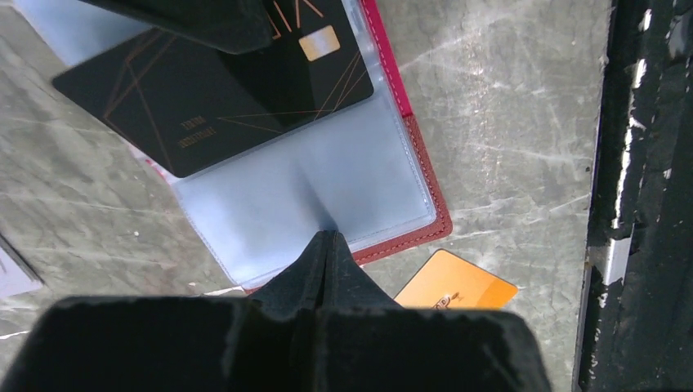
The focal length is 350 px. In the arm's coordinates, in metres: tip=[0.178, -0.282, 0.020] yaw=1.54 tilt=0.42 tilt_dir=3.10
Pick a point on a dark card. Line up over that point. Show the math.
Dark card: pixel (198, 102)
Spot straight below the gripper: (332, 223)
Error right in the image ≈ -0.043 m
Error up in the image ≈ 0.059 m
Image right, in the arm's axes = (cos(yaw), sin(yaw)) = (cos(1.54), sin(1.54)) = (0.031, 1.000)
Image up, in the arm's axes = (-sin(yaw), cos(yaw)) = (-1.000, 0.031)
Move = error right × image right + error up × image up = -0.043 × (0.031, 1.000) + 0.059 × (-1.000, 0.031) = (-0.060, -0.041) m
New position = tip + move = (0.178, -0.282) + (-0.060, -0.041) = (0.118, -0.323) m
Length of the move = √((-0.060)² + (-0.041)²) = 0.073 m
Lined up already (within 0.02 m)? 0.073 ≥ 0.02, so no
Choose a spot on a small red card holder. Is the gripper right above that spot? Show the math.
Small red card holder: pixel (439, 229)
Spot straight below the gripper: (332, 223)
Error right in the image ≈ 0.049 m
Error up in the image ≈ -0.003 m
Image right, in the arm's axes = (cos(yaw), sin(yaw)) = (cos(1.54), sin(1.54)) = (0.031, 1.000)
Image up, in the arm's axes = (-sin(yaw), cos(yaw)) = (-1.000, 0.031)
Move = error right × image right + error up × image up = 0.049 × (0.031, 1.000) + (-0.003) × (-1.000, 0.031) = (0.005, 0.049) m
New position = tip + move = (0.178, -0.282) + (0.005, 0.049) = (0.183, -0.233) m
Length of the move = √(0.005² + 0.049²) = 0.049 m
Lined up (within 0.02 m)? 0.049 ≥ 0.02, so no
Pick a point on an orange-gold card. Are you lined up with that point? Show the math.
Orange-gold card: pixel (451, 283)
Spot straight below the gripper: (332, 223)
Error right in the image ≈ 0.060 m
Error up in the image ≈ -0.037 m
Image right, in the arm's axes = (cos(yaw), sin(yaw)) = (cos(1.54), sin(1.54)) = (0.031, 1.000)
Image up, in the arm's axes = (-sin(yaw), cos(yaw)) = (-1.000, 0.031)
Move = error right × image right + error up × image up = 0.060 × (0.031, 1.000) + (-0.037) × (-1.000, 0.031) = (0.039, 0.059) m
New position = tip + move = (0.178, -0.282) + (0.039, 0.059) = (0.217, -0.223) m
Length of the move = √(0.039² + 0.059²) = 0.071 m
Lined up (within 0.02 m)? 0.071 ≥ 0.02, so no
